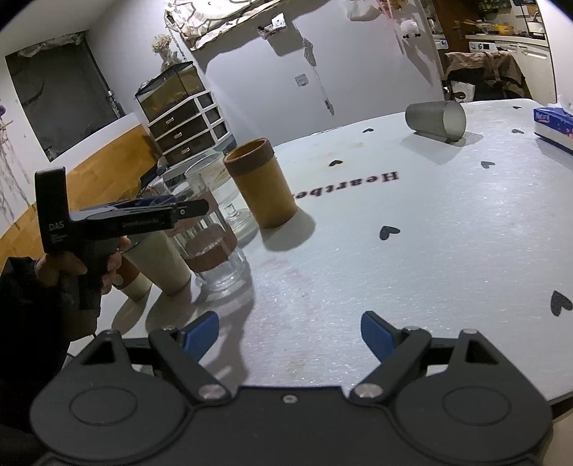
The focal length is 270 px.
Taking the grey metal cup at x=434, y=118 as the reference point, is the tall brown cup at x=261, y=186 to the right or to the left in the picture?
left

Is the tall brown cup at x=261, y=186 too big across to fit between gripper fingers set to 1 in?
yes

